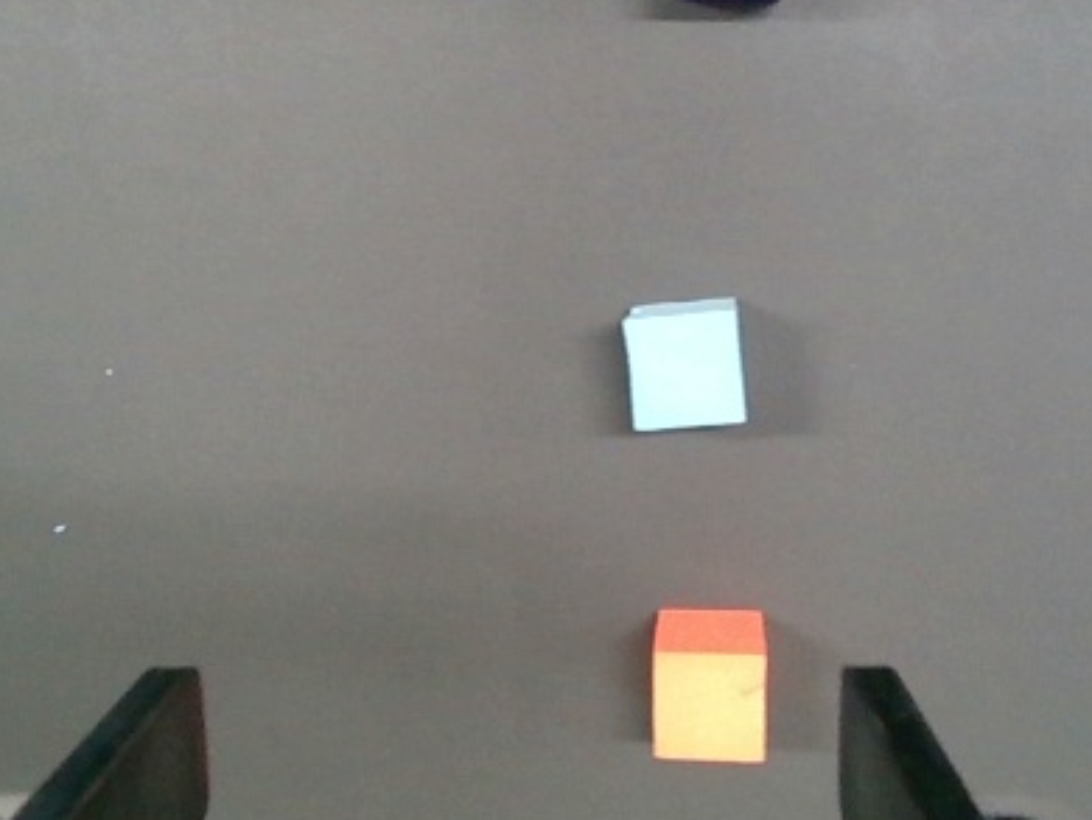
> Reading the picture upward from its lower edge, which comes last, the orange block seen at 707,647 or the light blue block seen at 687,368?
The light blue block
> Moving your eyes upward from the bottom of the picture, which do you hit first: the light blue block seen at 687,368 or the orange block seen at 707,647?
The orange block
